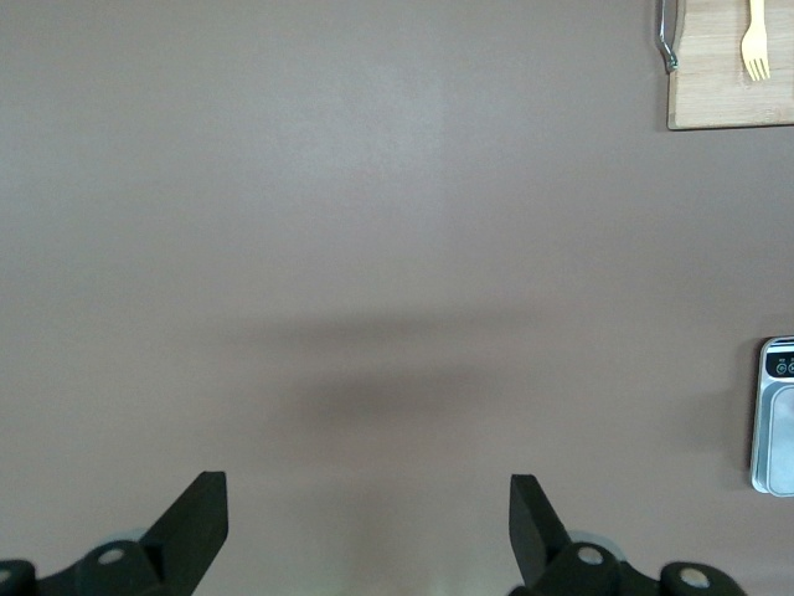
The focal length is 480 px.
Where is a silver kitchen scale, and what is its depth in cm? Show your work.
Pixel: (773, 437)
Opposite edges: (772, 339), (772, 493)
Apparent size = 493 − 339 = 154 px
True size ≈ 19.4 cm
Distance = focal length × true size ÷ apparent size = 480 × 19.4 ÷ 154 = 60.5 cm
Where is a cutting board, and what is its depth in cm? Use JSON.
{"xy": [715, 93], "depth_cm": 52.7}
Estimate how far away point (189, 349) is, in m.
0.569
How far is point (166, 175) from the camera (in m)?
0.529
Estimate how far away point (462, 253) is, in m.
0.555
